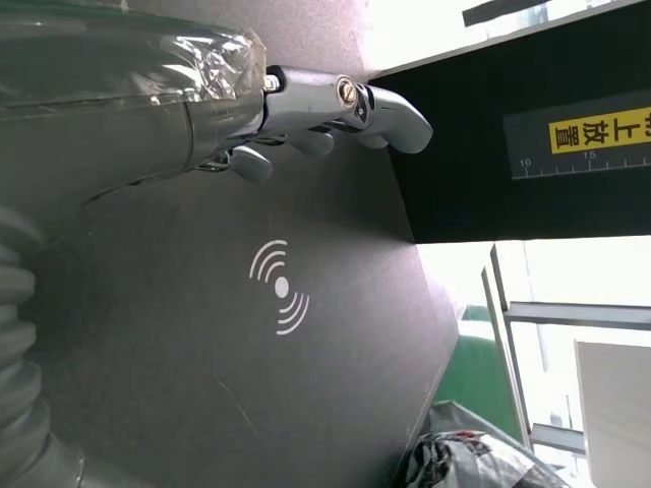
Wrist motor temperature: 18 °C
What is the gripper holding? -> The gripper doesn't appear to be holding anything.
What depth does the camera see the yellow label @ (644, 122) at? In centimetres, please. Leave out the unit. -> 25.9
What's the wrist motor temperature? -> 18 °C
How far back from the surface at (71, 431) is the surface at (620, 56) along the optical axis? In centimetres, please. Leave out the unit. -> 10.5
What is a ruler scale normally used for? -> It is used for measuring length.
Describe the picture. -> A robotic hand with metallic fingers reaches over a dark grey surface marked with a white wireless-style symbol, beside a black panel with a ruler scale and bright windows.
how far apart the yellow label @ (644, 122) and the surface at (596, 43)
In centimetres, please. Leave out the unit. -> 5.5
